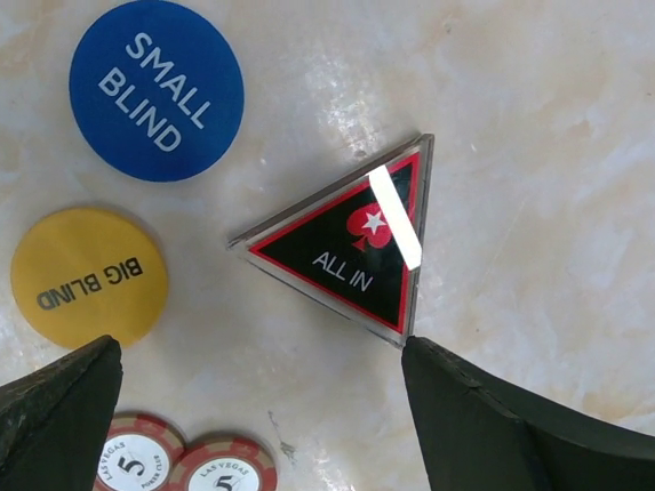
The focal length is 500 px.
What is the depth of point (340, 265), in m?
0.156
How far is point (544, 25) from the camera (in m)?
0.145
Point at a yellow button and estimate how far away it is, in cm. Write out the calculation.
Pixel: (87, 262)
Endpoints: (12, 281), (166, 274)
Apparent size = sqrt((166 - 12)^2 + (281 - 274)^2) = 154 px
True size ≈ 4.8 cm
Distance = focal length * true size / apparent size = 500 * 4.8 / 154 = 15.6 cm
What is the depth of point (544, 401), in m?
0.095
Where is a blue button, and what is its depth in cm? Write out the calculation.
Pixel: (154, 74)
Endpoints: (70, 90), (242, 90)
Apparent size = 242 - 70 = 172 px
True size ≈ 4.8 cm
Distance = focal length * true size / apparent size = 500 * 4.8 / 172 = 14.0 cm
